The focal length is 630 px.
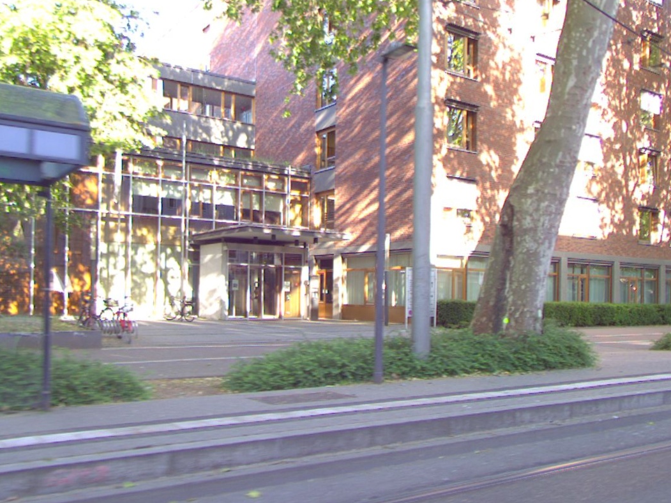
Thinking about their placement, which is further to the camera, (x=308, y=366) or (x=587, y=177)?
(x=587, y=177)

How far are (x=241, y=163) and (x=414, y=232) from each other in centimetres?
2132

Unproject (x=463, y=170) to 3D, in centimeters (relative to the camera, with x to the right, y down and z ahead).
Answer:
(532, -328, 2804)

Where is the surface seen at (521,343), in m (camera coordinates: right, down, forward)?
(3.02, 1.47, 10.87)

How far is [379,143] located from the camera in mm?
9069

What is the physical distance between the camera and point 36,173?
19.7ft

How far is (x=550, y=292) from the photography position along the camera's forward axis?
32088 millimetres

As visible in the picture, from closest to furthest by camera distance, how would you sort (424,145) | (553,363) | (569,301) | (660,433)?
(660,433) < (424,145) < (553,363) < (569,301)

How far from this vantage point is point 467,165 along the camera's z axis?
28285 millimetres

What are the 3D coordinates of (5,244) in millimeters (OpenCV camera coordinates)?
(-9028, -226, 16184)

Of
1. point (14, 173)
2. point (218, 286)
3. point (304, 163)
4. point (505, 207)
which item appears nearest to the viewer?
point (14, 173)

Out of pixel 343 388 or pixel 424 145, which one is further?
pixel 424 145

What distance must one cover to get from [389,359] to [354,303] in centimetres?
1969

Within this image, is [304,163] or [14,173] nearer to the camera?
[14,173]

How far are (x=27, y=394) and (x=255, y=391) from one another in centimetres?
268

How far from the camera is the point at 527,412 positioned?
285 inches

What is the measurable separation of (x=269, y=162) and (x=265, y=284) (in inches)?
229

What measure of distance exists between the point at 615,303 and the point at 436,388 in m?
26.1

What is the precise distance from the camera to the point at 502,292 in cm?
1152

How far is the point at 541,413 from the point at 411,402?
155 centimetres

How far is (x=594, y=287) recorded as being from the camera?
35031 mm

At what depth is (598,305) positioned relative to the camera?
30.6 meters

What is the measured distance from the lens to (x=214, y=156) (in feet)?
96.0
